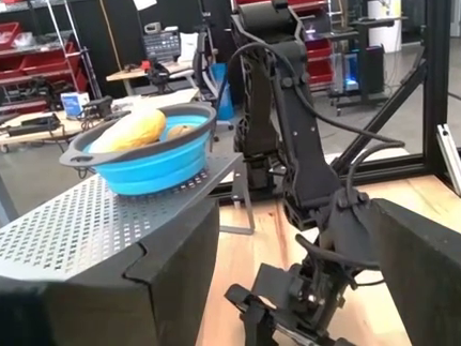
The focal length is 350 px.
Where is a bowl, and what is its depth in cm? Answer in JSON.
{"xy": [150, 159], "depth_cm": 41.2}
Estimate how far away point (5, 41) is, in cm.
372.8
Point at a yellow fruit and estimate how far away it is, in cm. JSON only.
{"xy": [135, 130], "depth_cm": 45.8}
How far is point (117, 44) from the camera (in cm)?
393.4
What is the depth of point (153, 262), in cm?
6.5
